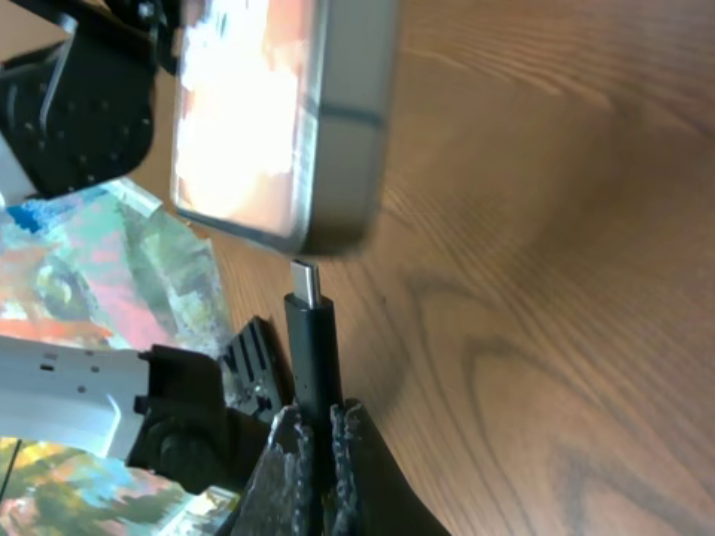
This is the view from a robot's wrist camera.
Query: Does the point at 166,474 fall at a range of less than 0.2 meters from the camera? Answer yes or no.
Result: No.
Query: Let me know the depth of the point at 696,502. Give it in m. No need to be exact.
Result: 0.25 meters.
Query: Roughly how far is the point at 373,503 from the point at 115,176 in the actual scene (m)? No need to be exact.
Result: 0.21 meters.
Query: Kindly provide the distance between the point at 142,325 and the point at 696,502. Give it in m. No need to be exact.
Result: 0.90 meters.
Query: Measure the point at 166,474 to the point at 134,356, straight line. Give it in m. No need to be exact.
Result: 0.09 meters.
